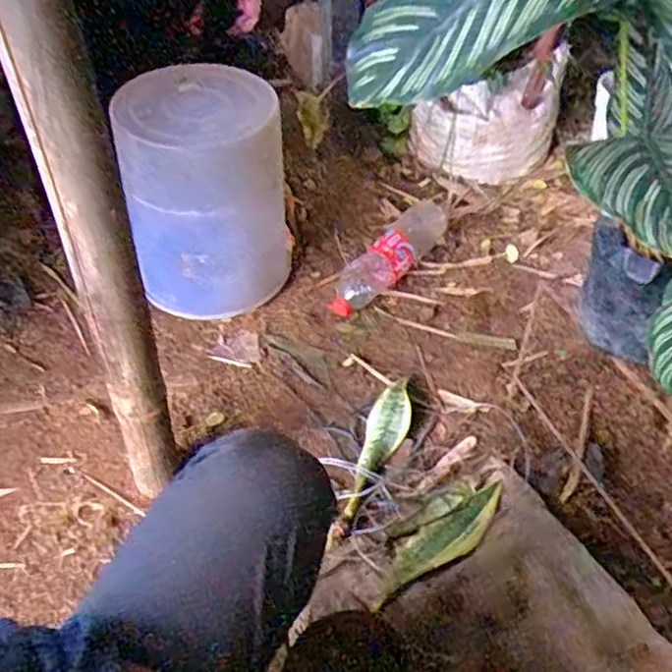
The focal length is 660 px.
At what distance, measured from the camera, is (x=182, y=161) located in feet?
3.41

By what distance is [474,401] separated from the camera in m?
1.08

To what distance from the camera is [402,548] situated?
88.5 cm

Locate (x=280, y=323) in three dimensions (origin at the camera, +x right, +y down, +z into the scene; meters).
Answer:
(-0.102, -0.023, 1.212)

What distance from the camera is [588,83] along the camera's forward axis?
1362 mm

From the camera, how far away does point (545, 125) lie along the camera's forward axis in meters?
1.41

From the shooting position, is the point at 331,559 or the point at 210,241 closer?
the point at 331,559

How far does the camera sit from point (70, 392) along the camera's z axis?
1.10 meters

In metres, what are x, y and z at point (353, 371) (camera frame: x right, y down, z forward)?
(0.029, 0.061, 1.127)

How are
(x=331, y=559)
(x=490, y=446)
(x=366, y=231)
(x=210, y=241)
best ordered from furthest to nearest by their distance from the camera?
(x=366, y=231) > (x=210, y=241) > (x=490, y=446) > (x=331, y=559)

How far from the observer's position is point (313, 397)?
1102mm

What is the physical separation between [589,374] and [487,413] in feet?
0.64

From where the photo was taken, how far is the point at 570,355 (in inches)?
44.21

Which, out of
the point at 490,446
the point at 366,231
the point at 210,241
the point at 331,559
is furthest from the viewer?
the point at 366,231

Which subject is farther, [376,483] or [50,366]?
[50,366]

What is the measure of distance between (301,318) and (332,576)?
49.4 centimetres

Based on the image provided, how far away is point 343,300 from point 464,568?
0.53m

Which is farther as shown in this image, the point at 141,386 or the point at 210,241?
the point at 210,241

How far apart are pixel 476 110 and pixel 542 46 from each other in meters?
0.17

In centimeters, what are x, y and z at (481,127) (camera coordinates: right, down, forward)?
(30.7, -43.9, 138.2)

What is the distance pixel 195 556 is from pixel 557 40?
1.21 metres

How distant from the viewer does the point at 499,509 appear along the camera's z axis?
927mm

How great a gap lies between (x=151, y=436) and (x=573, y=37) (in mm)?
1087
